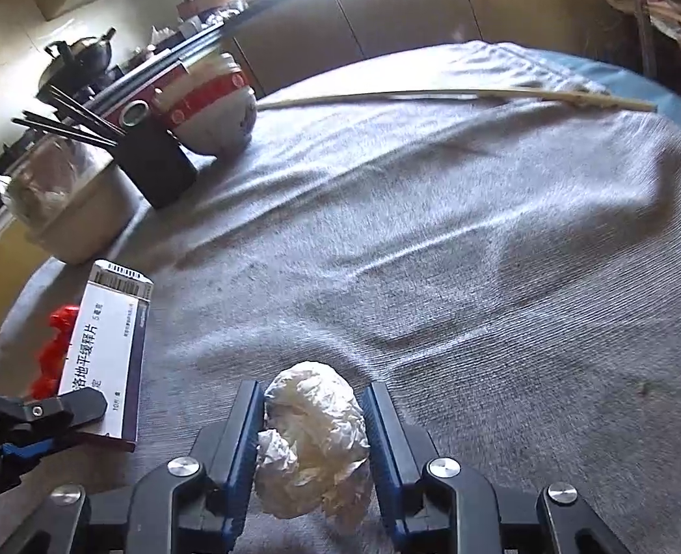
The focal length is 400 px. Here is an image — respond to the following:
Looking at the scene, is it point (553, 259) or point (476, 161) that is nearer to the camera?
point (553, 259)

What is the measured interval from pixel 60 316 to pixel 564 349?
12.53 inches

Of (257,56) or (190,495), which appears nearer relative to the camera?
(190,495)

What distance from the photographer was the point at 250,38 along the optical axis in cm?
128.3

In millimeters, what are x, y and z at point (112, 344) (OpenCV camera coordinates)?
(-133, 39, 205)

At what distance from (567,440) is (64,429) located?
21.9 cm

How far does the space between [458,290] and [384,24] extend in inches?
51.71

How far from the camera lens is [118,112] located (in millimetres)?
821

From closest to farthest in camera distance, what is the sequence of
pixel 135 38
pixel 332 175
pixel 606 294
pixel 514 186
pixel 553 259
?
pixel 606 294, pixel 553 259, pixel 514 186, pixel 332 175, pixel 135 38

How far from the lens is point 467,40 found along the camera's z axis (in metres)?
1.136

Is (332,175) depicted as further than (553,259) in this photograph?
Yes

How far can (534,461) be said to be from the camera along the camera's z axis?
0.119m

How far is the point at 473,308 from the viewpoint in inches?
6.97

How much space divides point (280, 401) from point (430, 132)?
0.264 meters

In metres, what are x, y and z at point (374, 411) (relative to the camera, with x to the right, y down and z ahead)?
(0.009, 0.035, 0.102)

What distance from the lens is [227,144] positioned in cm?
45.4

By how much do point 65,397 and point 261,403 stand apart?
123mm

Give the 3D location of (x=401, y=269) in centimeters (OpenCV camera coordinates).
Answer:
(3.3, -0.4, 21.3)

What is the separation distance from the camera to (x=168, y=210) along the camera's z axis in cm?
43.0

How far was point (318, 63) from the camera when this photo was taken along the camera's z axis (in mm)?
1313

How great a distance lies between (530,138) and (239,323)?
0.235m

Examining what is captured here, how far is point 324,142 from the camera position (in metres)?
0.377

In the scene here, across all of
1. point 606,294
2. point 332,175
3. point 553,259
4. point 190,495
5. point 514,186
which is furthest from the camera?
point 332,175
